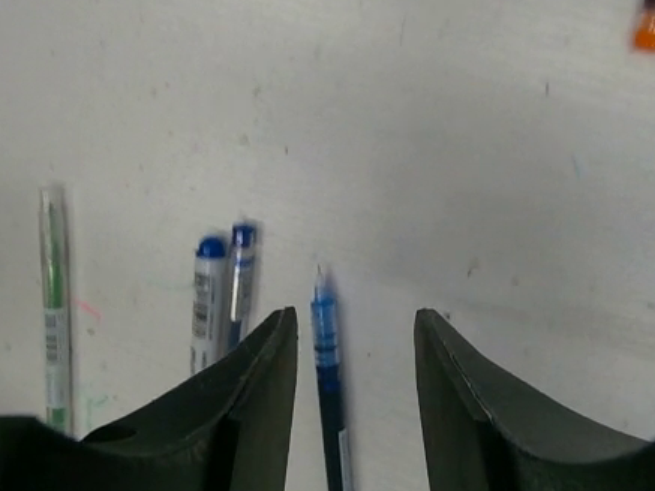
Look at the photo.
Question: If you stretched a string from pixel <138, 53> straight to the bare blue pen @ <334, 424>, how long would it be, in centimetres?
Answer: That's roughly 16 cm.

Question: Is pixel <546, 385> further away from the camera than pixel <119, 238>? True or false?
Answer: False.

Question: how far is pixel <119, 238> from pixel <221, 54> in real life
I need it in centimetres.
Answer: Approximately 9 cm.

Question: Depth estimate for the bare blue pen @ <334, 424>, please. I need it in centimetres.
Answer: Close to 23 cm.

